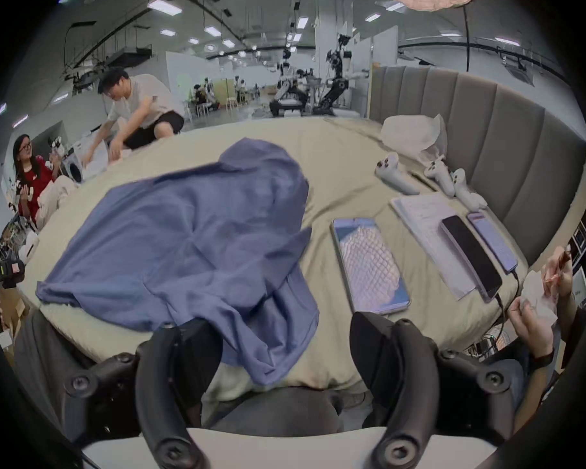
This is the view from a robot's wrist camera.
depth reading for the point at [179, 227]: 280 millimetres
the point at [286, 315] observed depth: 174 millimetres
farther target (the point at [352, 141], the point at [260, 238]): the point at [352, 141]
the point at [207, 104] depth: 4690 millimetres
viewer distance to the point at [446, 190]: 346 millimetres
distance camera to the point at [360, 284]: 198 millimetres
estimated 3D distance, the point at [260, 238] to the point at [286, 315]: 112 millimetres
